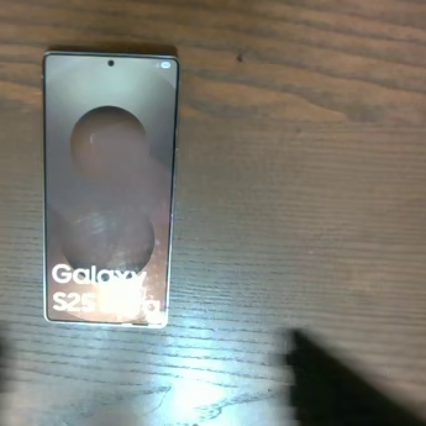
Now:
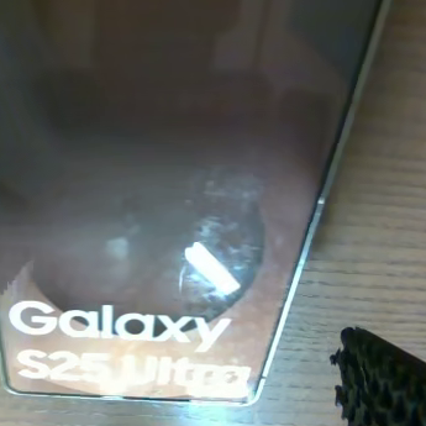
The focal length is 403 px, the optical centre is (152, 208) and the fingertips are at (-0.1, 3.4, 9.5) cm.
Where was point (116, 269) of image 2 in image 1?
[97, 248]
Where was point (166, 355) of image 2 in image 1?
[120, 293]
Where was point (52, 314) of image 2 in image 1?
[70, 271]
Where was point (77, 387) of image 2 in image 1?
[79, 315]
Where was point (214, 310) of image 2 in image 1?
[138, 267]
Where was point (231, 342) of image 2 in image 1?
[148, 285]
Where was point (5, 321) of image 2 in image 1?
[49, 275]
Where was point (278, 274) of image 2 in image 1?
[162, 248]
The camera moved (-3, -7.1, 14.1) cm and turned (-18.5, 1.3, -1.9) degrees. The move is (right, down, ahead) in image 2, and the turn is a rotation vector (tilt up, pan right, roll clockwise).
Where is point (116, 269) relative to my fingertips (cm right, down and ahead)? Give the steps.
Match in image 1: (97, 248)
Lens distortion: small
With the camera's turn undone = (97, 248) rotated by (18.5, -1.3, 1.9) degrees = (87, 114)
Parallax in y = 114 - 269 = -155 px
Pixels from centre = 114 - 208 = -94 px
Depth = (focal length × move down - pixels from centre × move ahead) / parallax = (403 × (-7.1) - (-94) × 14.1) / (-155) = (-2861.3 - (-1325.4)) / (-155) = -1535.9 / (-155) = 9.9 cm
Right of the camera = (x - centre x) × depth / focal length = (116 - 152) × 9.9 / 403 = -0.9 cm
Down from the camera = (y - centre y) × depth / focal length = (269 - 208) × 9.9 / 403 = 1.5 cm
Offset = (right, down, depth) - fingertips = (-0.9, 1.5, 9.9) - (-0.1, 3.4, 9.5) = (-0.8, -1.9, 0.4) cm
Between the fingers? maybe
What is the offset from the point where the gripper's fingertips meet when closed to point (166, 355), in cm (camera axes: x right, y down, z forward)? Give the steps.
Match in image 1: (120, 293)
Lens distortion: small
With the camera's turn undone = (120, 293) rotated by (18.5, -1.3, 1.9) degrees = (111, 160)
Parallax in y = 160 - 355 = -195 px
Pixels from centre = 160 - 208 = -48 px
Depth = (focal length × move down - pixels from centre × move ahead) / parallax = (403 × (-7.1) - (-48) × 14.1) / (-195) = (-2861.3 - (-676.8)) / (-195) = -2184.5 / (-195) = 11.2 cm
Right of the camera = (x - centre x) × depth / focal length = (166 - 152) × 11.2 / 403 = 0.4 cm
Down from the camera = (y - centre y) × depth / focal length = (355 - 208) × 11.2 / 403 = 4.1 cm
Offset = (right, down, depth) - fingertips = (0.4, 4.1, 11.2) - (-0.1, 3.4, 9.5) = (0.5, 0.7, 1.7) cm
Between the fingers? maybe
